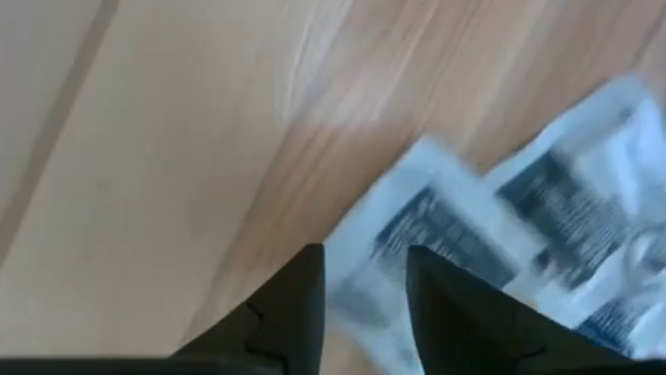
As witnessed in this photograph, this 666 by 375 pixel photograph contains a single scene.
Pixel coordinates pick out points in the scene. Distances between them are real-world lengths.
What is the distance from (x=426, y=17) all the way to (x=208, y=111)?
0.06 metres

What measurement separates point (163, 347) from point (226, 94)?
0.217ft

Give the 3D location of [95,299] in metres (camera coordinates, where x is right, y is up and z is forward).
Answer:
(-0.058, -0.027, 0.110)

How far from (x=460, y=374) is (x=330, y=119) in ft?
0.21

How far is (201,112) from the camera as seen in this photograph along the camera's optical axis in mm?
104

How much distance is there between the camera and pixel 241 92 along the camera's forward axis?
4.13 inches

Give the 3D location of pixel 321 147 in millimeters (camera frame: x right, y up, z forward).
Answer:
(-3, 10, 112)

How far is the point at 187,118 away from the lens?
104 mm

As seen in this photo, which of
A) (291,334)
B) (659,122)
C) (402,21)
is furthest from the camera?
(659,122)

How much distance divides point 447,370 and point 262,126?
0.214ft

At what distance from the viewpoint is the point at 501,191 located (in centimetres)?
12.3

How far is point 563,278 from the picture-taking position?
0.13 m

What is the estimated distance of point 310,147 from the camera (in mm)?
112

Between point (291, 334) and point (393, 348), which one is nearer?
point (291, 334)

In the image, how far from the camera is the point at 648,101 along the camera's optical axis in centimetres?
13.0

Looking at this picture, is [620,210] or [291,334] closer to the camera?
[291,334]

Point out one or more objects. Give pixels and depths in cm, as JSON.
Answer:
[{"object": "printed white packet", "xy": [415, 217], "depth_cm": 12.0}]

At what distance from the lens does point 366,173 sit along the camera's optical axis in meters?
0.12
